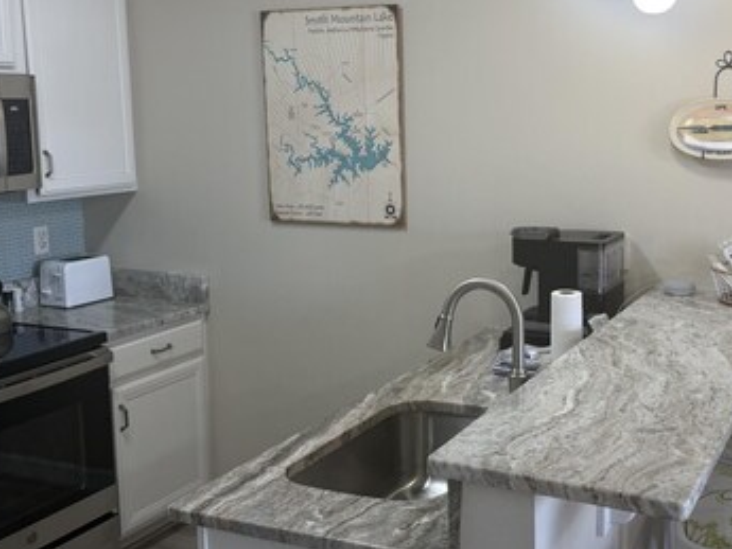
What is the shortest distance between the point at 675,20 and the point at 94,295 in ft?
7.80

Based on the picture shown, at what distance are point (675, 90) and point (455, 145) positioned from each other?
75 cm

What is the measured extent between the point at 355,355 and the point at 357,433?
1.28 m

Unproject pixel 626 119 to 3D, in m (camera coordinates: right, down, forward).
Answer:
(0.81, -0.48, 2.79)

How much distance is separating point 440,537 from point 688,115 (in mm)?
1644

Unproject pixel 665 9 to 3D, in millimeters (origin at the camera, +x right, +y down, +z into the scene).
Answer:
(814, -723, 2428)

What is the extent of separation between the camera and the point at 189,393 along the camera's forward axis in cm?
366

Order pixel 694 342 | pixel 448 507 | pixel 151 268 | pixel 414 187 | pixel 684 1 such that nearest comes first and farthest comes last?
pixel 448 507, pixel 694 342, pixel 684 1, pixel 414 187, pixel 151 268

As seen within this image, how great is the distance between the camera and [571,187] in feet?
9.55

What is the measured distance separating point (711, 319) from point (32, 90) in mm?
2351

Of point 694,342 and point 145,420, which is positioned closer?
point 694,342

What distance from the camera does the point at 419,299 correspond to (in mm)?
3254

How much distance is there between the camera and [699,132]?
8.66ft

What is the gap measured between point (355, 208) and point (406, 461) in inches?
46.9

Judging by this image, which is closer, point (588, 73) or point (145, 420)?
point (588, 73)

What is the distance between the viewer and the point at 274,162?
11.2 feet

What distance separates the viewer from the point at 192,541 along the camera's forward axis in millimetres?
3634

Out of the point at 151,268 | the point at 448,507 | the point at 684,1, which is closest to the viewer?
the point at 448,507

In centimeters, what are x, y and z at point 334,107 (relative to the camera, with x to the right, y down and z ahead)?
(-11, -59, 327)

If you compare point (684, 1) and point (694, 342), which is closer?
point (694, 342)

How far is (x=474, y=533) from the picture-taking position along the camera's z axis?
4.65 ft

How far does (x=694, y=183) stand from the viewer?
2.72 meters

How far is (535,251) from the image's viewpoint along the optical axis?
276cm
